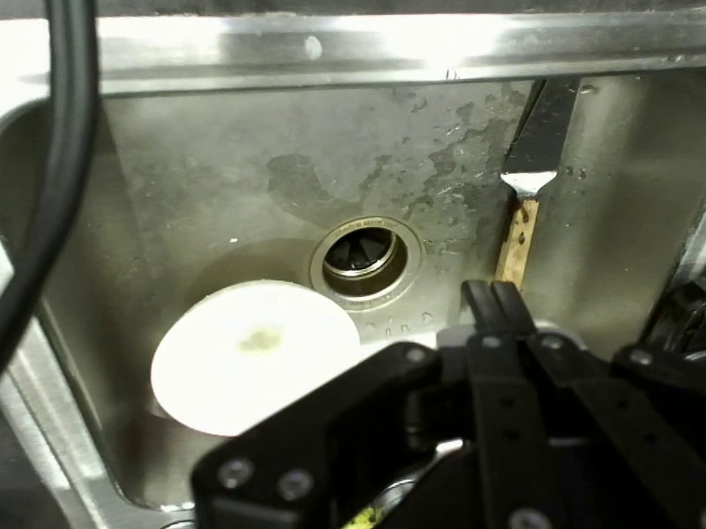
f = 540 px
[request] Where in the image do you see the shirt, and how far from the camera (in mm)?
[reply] I don't see any shirt in this image.
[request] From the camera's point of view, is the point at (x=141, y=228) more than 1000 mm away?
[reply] No.
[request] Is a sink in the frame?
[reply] Yes.
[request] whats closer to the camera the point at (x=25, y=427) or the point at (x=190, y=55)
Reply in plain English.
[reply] Between the point at (x=25, y=427) and the point at (x=190, y=55), the one that comes first in depth is the point at (x=190, y=55).
